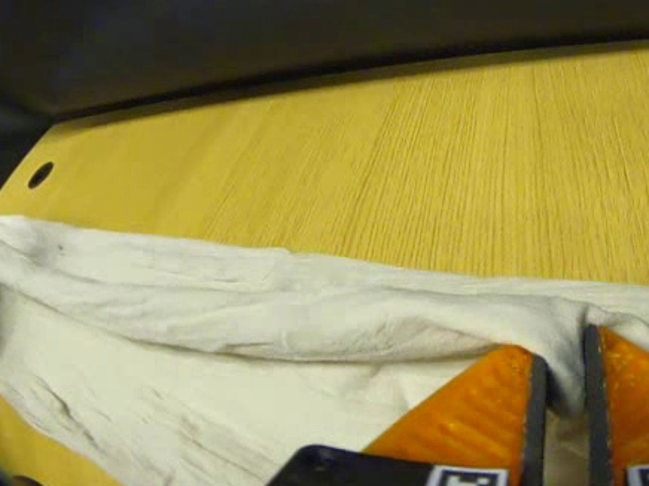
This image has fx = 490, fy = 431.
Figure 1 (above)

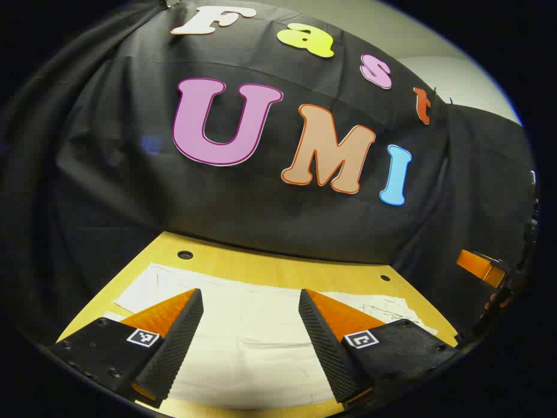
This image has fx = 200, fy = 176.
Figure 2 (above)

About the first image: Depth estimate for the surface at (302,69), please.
Roughly 45.0 centimeters from the viewpoint.

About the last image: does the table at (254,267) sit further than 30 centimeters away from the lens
yes

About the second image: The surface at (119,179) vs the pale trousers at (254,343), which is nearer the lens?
It looks like the pale trousers at (254,343) is nearer.

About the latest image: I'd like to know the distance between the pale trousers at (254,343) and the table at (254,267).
About 31.0 centimeters, straight-line.

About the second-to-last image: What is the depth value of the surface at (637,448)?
Somewhere near 7.5 centimeters.

